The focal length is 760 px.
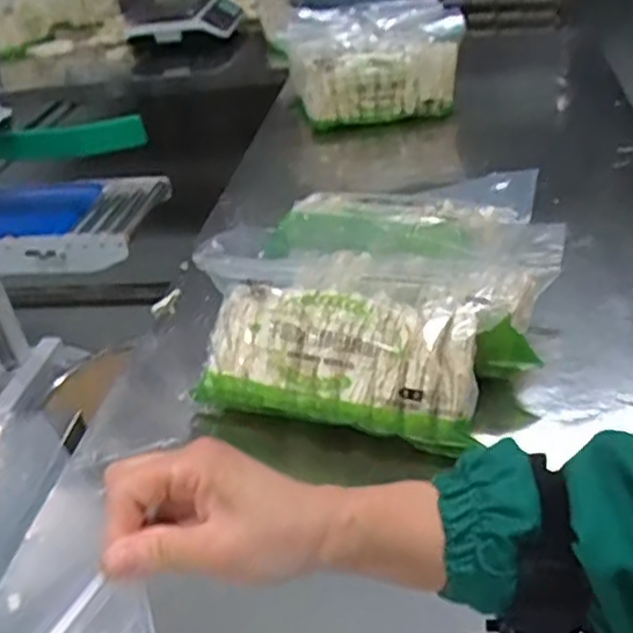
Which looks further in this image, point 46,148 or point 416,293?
point 46,148

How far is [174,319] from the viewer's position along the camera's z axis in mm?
1086

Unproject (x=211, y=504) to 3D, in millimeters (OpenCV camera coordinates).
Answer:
(-49, 89, 356)

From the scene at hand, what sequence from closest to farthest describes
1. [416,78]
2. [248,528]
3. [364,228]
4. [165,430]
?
[248,528]
[165,430]
[364,228]
[416,78]

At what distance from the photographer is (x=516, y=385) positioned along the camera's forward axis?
0.871 m

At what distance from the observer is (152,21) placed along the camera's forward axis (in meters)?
2.326

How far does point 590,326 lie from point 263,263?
1.390 feet

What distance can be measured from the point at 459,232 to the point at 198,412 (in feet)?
1.348

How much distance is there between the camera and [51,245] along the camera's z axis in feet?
4.909

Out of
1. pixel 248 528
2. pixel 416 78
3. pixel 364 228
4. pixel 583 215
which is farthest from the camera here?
pixel 416 78

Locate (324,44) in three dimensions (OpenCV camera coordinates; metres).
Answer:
(0.016, -0.575, 1.621)

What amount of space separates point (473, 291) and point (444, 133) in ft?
2.682

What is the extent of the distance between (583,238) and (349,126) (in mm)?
677

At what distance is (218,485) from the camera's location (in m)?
0.354

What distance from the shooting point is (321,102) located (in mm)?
1624

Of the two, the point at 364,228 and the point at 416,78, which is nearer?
the point at 364,228

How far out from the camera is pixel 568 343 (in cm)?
95.0

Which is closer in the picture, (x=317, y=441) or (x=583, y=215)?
(x=317, y=441)

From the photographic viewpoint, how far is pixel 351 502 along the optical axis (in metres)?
0.366

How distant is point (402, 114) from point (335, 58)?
0.181m

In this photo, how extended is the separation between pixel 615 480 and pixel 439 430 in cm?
40.7

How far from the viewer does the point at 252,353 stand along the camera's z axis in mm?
837

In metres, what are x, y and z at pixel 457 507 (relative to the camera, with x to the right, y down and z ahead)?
(0.068, 0.093, 0.365)
